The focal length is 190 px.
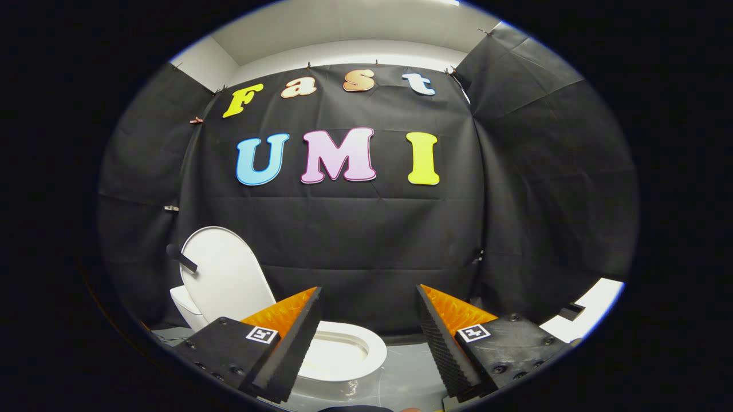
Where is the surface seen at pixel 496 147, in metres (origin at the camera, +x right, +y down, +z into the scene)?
(0.654, -0.397, 0.777)

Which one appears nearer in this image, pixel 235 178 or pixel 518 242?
pixel 518 242

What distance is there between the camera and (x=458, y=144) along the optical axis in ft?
2.918

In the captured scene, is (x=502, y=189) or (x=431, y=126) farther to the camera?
(x=431, y=126)

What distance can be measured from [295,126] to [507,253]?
1.312 m

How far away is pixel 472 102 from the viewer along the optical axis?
0.855 meters

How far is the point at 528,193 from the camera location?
0.617 meters

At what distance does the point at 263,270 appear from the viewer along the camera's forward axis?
0.806 metres

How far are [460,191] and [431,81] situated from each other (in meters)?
0.890

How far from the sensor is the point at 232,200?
31.92 inches

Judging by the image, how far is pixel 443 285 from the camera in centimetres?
85.2

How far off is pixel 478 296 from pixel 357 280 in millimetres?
700

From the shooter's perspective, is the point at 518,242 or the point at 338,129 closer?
the point at 518,242

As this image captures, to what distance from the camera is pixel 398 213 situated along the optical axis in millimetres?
853

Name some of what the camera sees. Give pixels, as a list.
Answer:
- pale ceiling (355,26)
- white wall (355,54)
- floor (401,377)

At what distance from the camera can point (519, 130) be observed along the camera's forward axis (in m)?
0.582

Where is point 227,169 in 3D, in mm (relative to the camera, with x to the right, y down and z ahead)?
(-836, -293, 816)

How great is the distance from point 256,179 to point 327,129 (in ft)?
1.556
